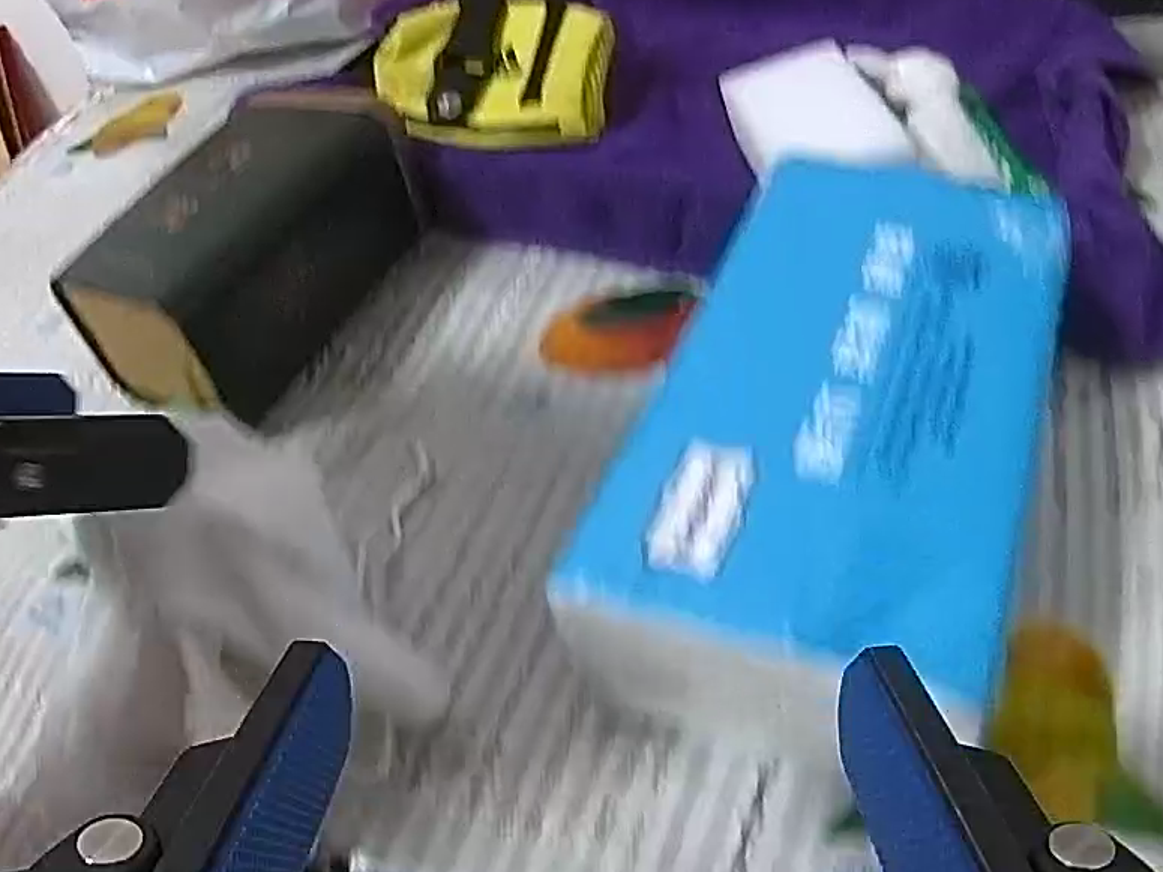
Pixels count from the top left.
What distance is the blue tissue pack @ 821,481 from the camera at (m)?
It's about 0.178 m away.
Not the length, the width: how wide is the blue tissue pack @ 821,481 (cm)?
Approximately 8.3 cm.
